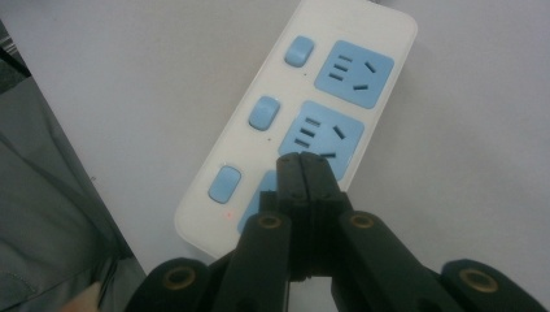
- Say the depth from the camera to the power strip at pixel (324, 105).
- 147 mm
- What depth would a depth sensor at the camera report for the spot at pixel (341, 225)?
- 69 mm
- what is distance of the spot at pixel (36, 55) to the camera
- 207 mm
